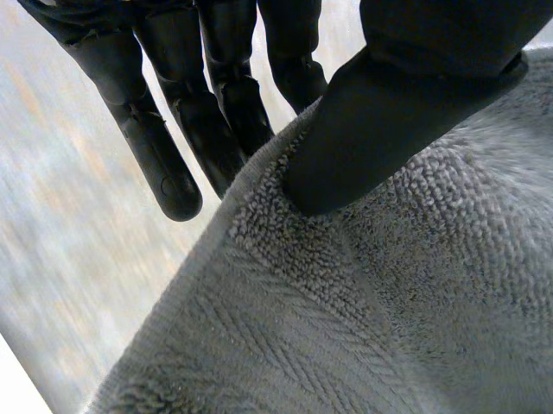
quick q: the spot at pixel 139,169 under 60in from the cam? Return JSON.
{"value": true}
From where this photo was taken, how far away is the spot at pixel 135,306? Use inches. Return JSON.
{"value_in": 25.7}
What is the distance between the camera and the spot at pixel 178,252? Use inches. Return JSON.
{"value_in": 26.8}
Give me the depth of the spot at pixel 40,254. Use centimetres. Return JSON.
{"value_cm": 61.1}
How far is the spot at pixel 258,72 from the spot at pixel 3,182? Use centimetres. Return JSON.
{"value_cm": 53.6}
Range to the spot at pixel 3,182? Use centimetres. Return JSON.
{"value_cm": 59.6}
